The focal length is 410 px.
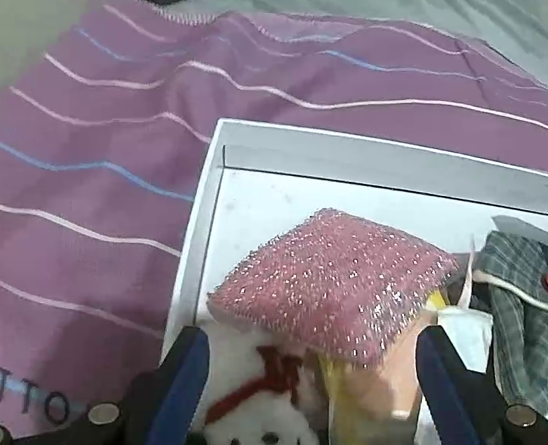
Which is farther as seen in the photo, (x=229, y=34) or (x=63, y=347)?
(x=229, y=34)

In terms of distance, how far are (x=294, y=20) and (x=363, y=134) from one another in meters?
0.158

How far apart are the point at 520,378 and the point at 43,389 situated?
19.2 centimetres

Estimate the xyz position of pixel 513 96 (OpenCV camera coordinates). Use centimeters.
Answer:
(21.0, -11.5, 30.9)

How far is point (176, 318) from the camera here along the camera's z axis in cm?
15.2

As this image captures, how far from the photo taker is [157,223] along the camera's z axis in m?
0.206

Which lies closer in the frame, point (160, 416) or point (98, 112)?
point (160, 416)

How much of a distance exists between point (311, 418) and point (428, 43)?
0.320 m

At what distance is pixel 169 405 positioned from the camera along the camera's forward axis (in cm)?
8.2

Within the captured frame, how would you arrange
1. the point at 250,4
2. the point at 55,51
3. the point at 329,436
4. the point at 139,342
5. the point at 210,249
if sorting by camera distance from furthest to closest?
1. the point at 250,4
2. the point at 55,51
3. the point at 210,249
4. the point at 139,342
5. the point at 329,436

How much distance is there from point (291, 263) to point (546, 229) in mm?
196

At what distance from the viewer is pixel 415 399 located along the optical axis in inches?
5.77

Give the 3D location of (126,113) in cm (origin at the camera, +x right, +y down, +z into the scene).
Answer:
(-9.2, -6.7, 23.8)

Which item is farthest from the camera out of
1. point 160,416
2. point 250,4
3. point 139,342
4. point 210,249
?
point 250,4

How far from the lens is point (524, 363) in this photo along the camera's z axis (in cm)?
14.1

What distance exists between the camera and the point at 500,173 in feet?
0.755

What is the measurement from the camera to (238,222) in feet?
0.744

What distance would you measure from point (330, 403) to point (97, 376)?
0.096m

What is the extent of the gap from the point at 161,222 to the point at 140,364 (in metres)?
0.075

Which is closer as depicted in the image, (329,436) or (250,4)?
(329,436)

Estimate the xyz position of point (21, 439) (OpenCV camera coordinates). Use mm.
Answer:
(-57, 47, 69)

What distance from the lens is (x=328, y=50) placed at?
299 mm

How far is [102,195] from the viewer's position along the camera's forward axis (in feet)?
0.658
